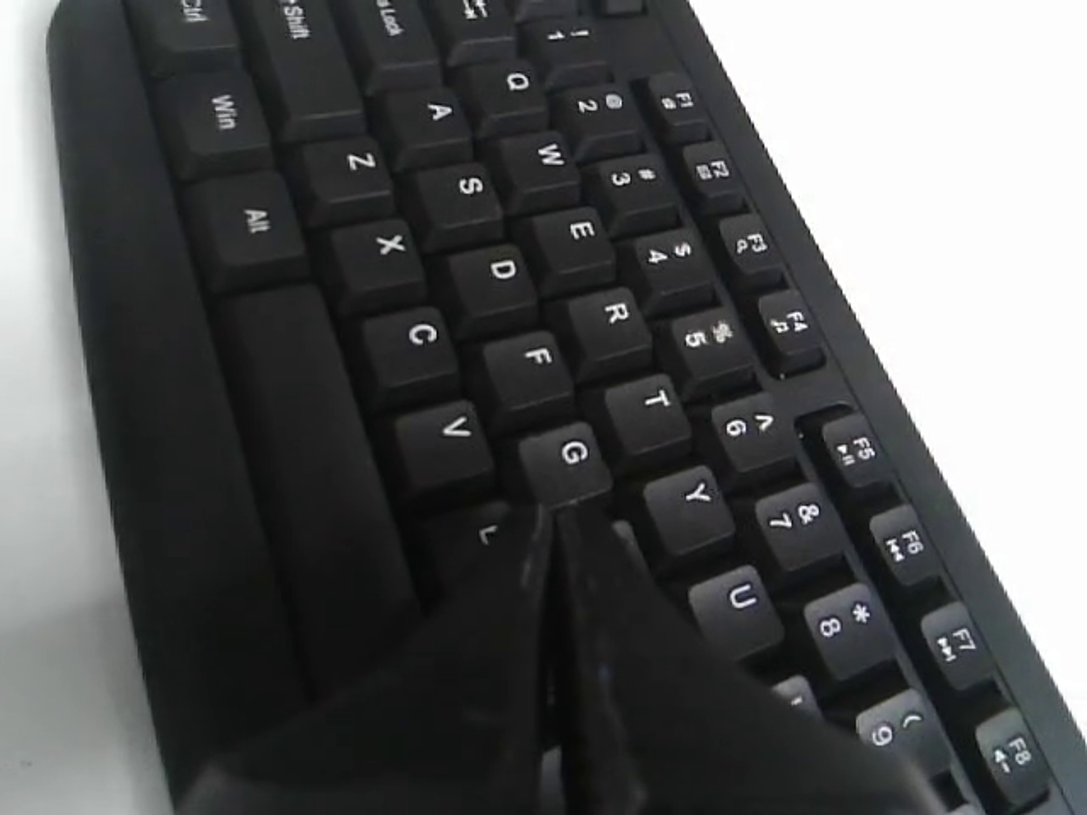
estimated width of the key at [247, 236]: 1.7 cm
